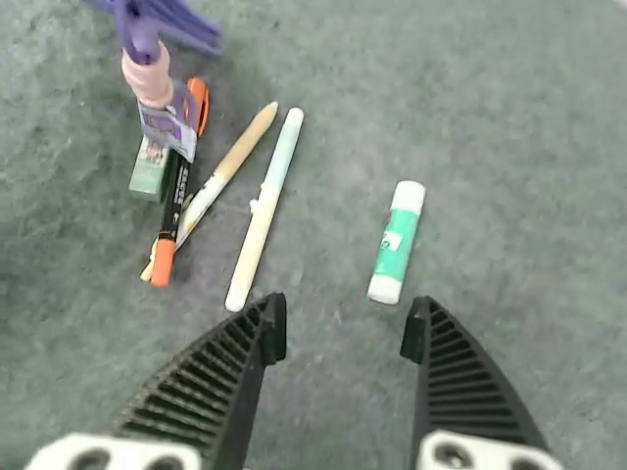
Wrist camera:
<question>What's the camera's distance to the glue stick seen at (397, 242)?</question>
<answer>28 cm</answer>
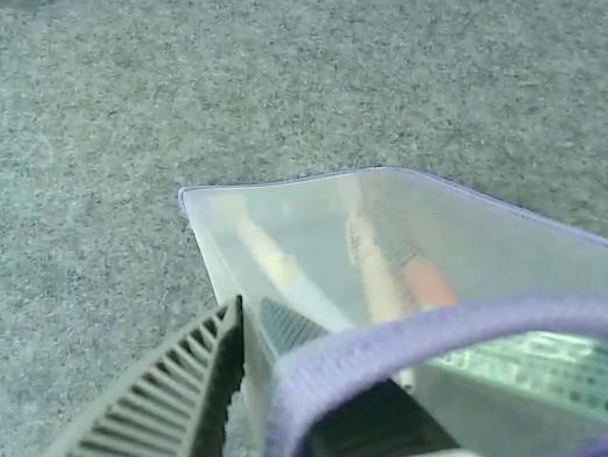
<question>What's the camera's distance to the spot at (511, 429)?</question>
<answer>24 cm</answer>
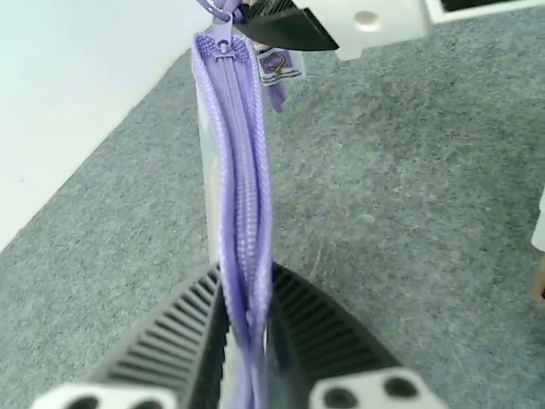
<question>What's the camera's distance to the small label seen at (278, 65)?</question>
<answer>23 cm</answer>
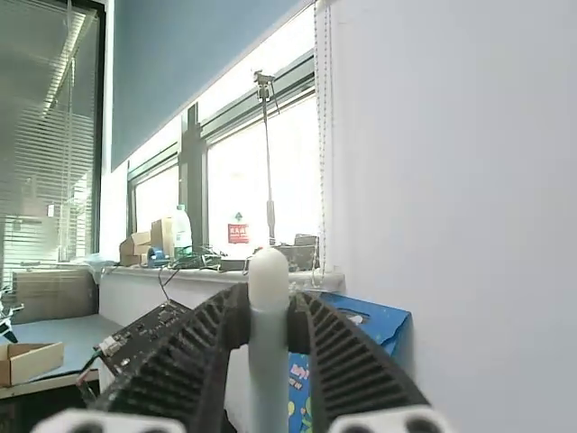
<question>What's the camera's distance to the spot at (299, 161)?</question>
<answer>104 cm</answer>
